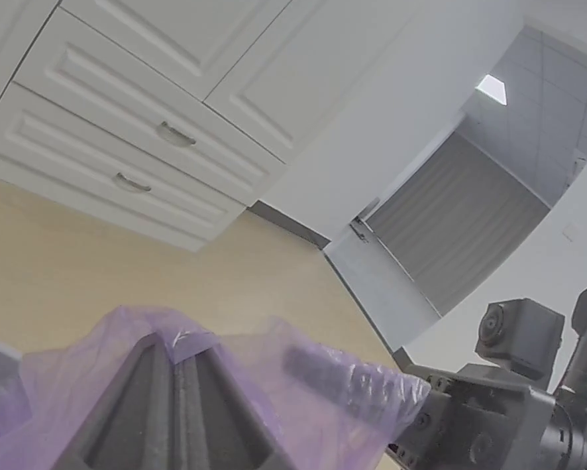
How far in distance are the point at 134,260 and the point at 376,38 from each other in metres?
0.928

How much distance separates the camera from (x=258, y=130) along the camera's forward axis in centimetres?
91.6

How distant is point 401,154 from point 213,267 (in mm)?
1746

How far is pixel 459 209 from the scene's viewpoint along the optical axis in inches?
270.25

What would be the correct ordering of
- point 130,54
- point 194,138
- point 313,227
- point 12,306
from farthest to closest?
point 313,227, point 194,138, point 130,54, point 12,306

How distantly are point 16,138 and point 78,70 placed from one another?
22.3 centimetres

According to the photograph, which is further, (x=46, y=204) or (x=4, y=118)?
(x=46, y=204)

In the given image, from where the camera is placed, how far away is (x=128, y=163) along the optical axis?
30.22 inches

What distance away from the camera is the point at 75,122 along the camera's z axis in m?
0.612

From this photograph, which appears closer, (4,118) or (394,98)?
(4,118)

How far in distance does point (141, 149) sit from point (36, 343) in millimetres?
501

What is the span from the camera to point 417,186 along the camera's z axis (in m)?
7.213

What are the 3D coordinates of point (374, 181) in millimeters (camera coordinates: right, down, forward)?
(590, -362, 2541)

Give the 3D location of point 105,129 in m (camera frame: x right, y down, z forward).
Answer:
(-0.414, -0.231, 0.663)

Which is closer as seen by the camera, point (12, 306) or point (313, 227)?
point (12, 306)

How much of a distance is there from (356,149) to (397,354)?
132.6cm

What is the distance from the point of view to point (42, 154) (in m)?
0.623

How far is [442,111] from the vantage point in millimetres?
2380

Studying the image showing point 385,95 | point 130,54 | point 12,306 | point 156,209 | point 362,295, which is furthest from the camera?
point 362,295

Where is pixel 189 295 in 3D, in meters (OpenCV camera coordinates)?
(-0.299, 0.186, 0.999)

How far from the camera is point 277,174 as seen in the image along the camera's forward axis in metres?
1.079

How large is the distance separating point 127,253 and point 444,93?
2.250 meters

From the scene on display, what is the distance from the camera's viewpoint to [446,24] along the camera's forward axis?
178.3 cm
